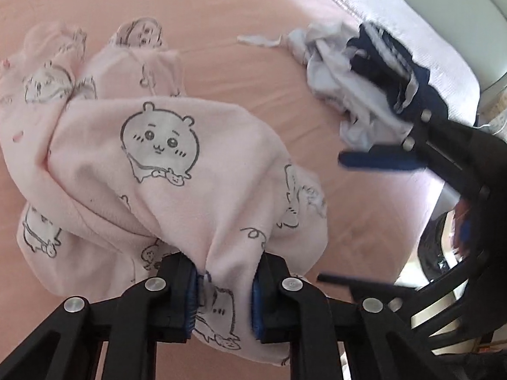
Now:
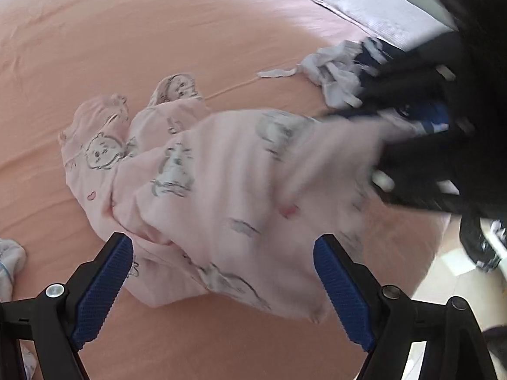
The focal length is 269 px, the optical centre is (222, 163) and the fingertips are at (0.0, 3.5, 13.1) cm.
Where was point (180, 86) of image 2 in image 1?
[144, 32]
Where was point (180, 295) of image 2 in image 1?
[100, 292]
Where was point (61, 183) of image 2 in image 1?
out of view
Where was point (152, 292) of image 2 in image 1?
[61, 279]
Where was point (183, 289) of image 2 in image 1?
[107, 287]
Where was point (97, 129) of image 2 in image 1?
[46, 57]
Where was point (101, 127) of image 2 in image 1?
[51, 56]
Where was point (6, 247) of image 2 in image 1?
out of view
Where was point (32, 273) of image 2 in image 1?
out of view
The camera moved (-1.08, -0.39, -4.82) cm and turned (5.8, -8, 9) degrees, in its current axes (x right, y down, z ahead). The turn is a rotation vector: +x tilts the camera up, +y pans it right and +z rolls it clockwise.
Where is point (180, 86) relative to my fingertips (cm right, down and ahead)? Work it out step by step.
In image 1: (144, 32)
Lens distortion: too large to triangulate
Depth ≈ 30.2 cm
Right of the camera ≈ -4.9 cm
Down from the camera ≈ -9.0 cm
From the fingertips = (right, down, depth) − fingertips = (-4.9, -9.0, 30.2) − (0.0, 3.5, 13.1) = (-4.9, -12.5, 17.1) cm
Is that point where the fingertips would close? no
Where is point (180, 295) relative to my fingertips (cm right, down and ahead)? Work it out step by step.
In image 1: (100, 292)
Lens distortion: too large to triangulate
Depth ≈ 19.7 cm
Right of the camera ≈ -3.4 cm
Down from the camera ≈ 10.7 cm
From the fingertips = (right, down, depth) − fingertips = (-3.4, 10.7, 19.7) − (0.0, 3.5, 13.1) = (-3.4, 7.2, 6.6) cm
Is that point where the fingertips would close? no
